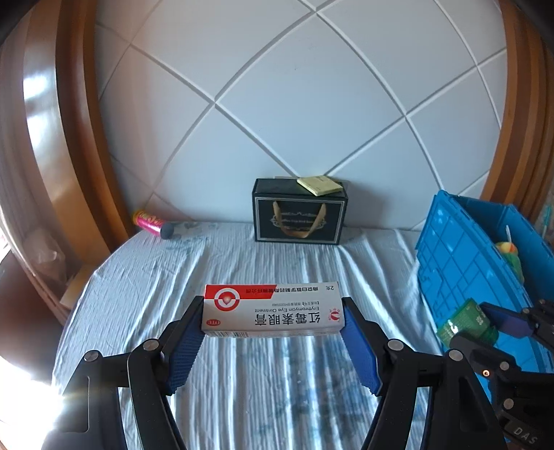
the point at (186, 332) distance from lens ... 8.2cm
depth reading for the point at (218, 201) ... 80.6cm
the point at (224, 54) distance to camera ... 50.2cm
